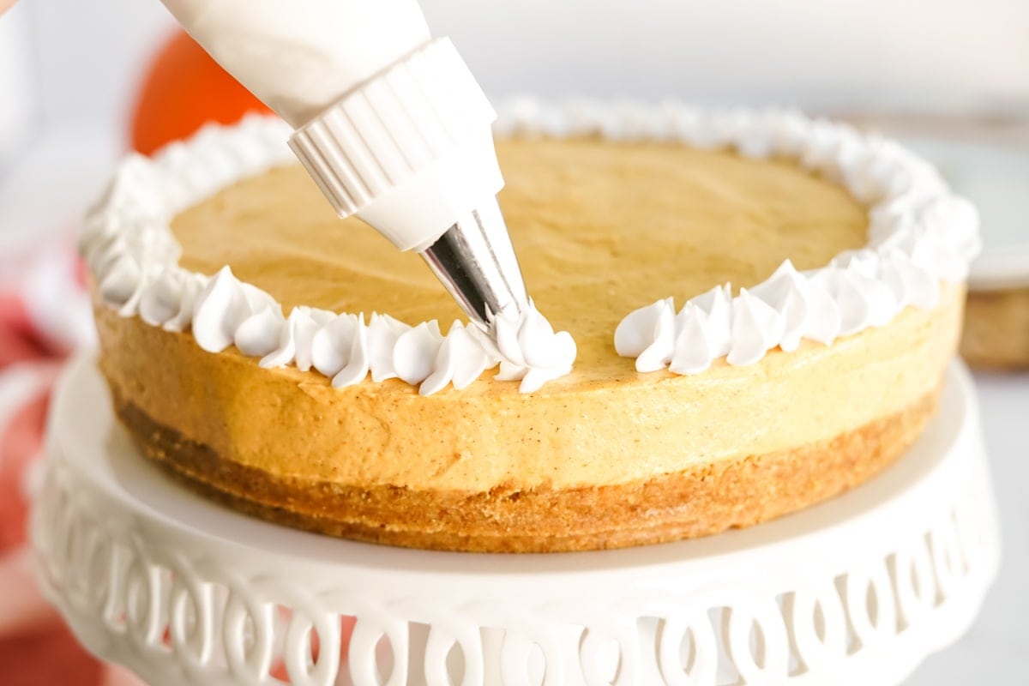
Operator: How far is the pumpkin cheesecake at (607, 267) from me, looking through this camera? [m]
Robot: about 0.490 m
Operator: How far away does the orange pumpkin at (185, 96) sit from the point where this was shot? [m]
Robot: about 0.852 m
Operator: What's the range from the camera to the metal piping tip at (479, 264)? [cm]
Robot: about 39.0 cm
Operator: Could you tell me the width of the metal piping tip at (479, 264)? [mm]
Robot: about 18 mm
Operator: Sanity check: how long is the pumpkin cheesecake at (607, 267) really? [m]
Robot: about 0.230 m
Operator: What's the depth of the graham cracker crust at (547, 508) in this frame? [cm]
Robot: about 43.4 cm
